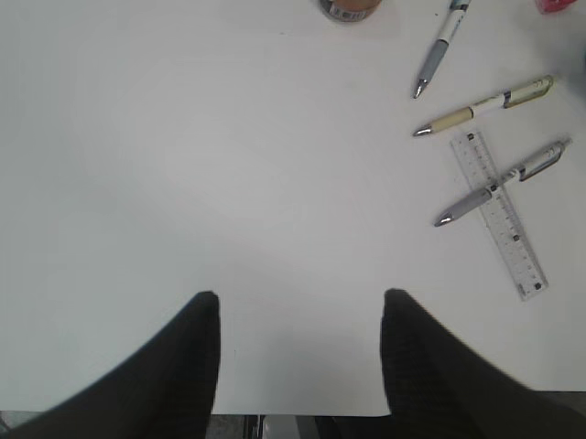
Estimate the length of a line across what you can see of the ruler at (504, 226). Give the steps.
True size ≈ 15.7 cm
Endpoints: (463, 133), (535, 294)
Size in pixels = √((535 - 463)² + (294 - 133)²) = 176 px
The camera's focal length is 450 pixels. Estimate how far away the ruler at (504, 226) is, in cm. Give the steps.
Distance from the camera = focal length × true size / size in pixels = 450 × 15.7 / 176 = 40.1 cm
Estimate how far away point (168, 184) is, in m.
0.375
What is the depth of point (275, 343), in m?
0.379
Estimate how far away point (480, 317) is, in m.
0.399
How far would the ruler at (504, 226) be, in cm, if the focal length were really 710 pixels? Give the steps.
Distance from the camera = focal length × true size / size in pixels = 710 × 15.7 / 176 = 63.3 cm
